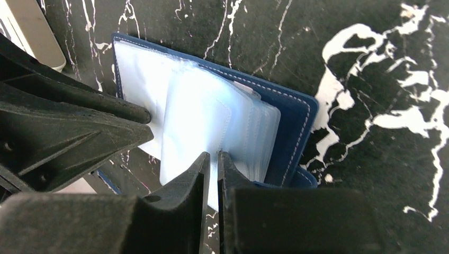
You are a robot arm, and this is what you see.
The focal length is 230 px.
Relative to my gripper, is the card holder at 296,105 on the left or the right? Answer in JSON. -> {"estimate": "right"}
